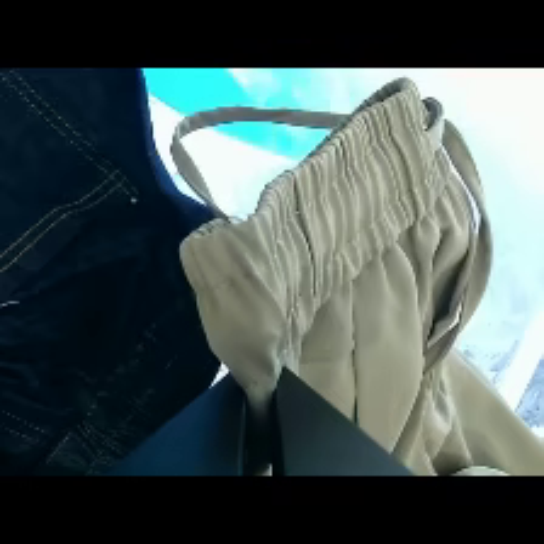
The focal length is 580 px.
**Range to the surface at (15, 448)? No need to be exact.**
Somewhere near 30 cm.

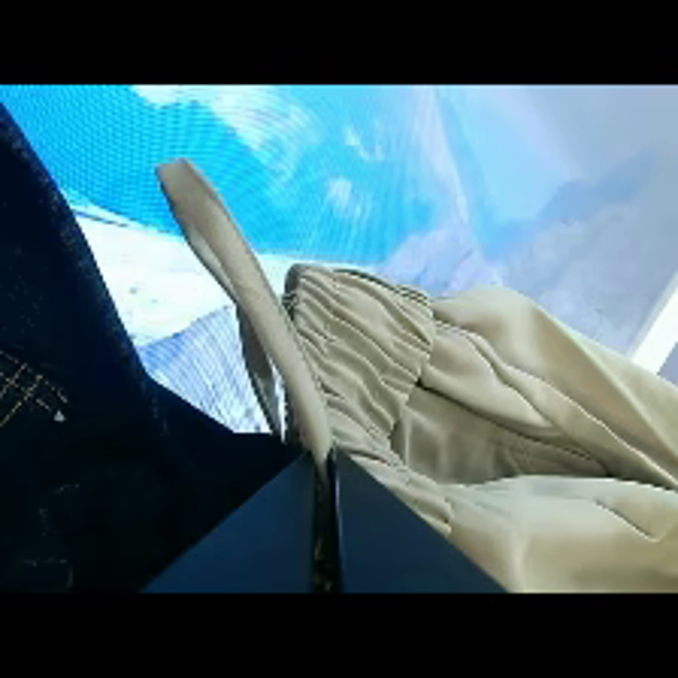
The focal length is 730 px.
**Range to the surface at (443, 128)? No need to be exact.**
Somewhere near 32 cm.

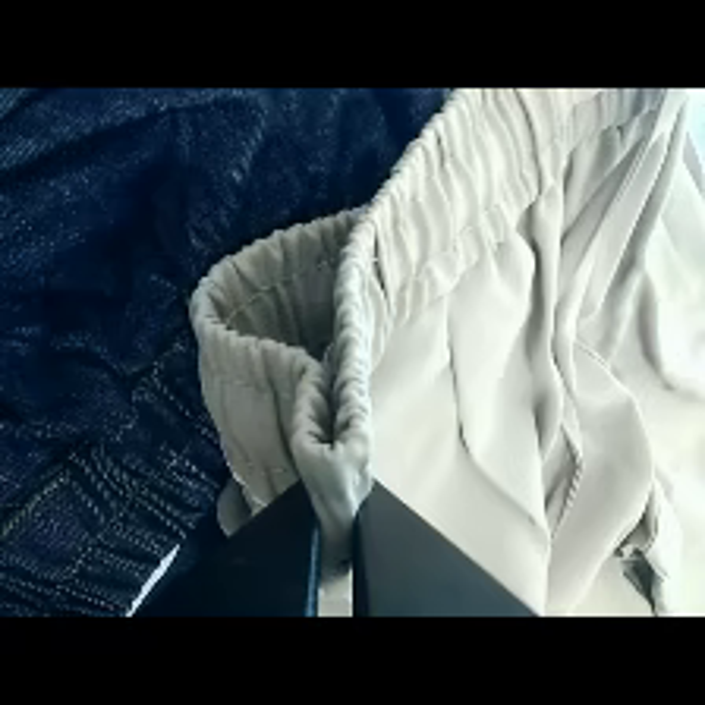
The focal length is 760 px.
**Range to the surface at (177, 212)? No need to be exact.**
Somewhere near 19 cm.

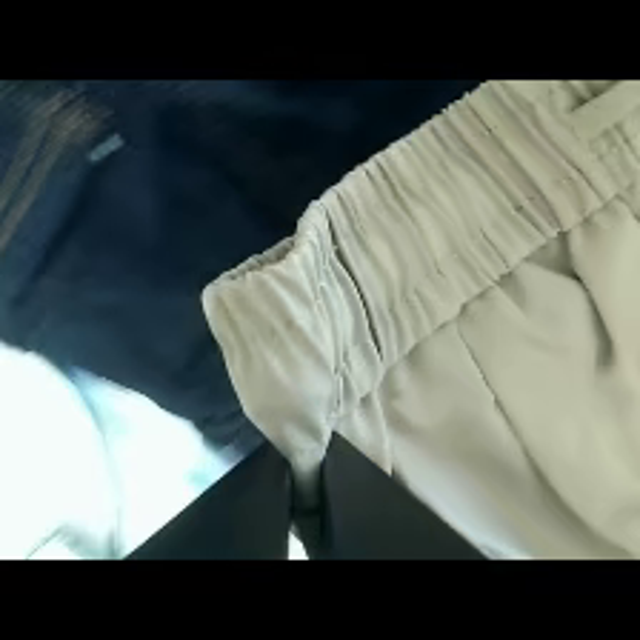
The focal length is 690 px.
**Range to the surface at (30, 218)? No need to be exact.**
Somewhere near 22 cm.

